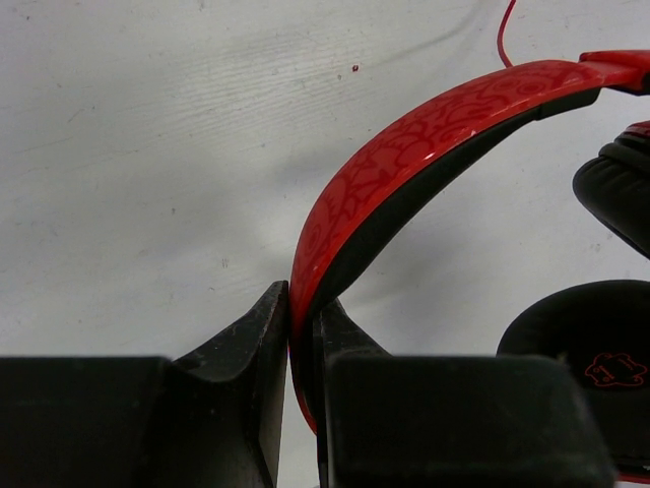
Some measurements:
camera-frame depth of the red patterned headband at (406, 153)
0.097 m

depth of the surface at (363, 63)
0.252 m

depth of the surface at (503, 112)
0.091 m

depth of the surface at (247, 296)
0.266 m

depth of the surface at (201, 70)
0.226 m

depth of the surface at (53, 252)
0.227 m

